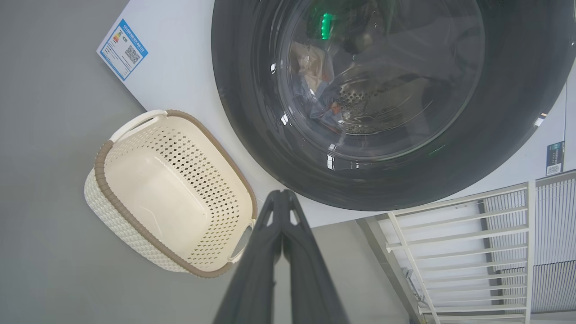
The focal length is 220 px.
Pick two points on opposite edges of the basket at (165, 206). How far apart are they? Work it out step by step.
Real size ~ 23.3 cm
Opposite edges: (128, 244), (223, 149)
Size in pixels = sqrt((223 - 128)**2 + (244 - 149)**2) = 134 px
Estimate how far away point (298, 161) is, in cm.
39.9
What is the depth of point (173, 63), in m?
0.394
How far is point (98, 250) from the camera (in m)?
0.341
